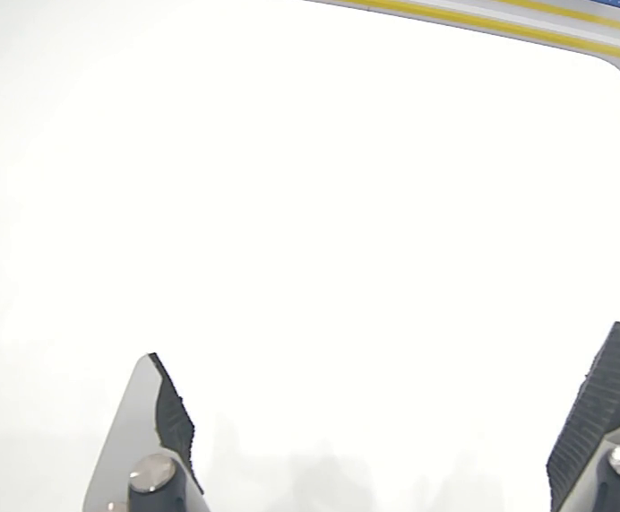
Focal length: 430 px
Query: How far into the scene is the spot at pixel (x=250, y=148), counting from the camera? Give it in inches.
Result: 12.0 inches
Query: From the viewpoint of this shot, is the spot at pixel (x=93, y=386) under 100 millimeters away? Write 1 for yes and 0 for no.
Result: 0
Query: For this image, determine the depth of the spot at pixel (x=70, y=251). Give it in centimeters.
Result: 25.4 centimeters
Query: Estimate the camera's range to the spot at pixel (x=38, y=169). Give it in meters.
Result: 0.296 meters
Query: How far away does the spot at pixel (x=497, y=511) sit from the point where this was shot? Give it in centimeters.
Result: 15.6 centimeters
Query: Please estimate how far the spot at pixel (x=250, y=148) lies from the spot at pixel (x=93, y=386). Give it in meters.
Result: 0.171 meters
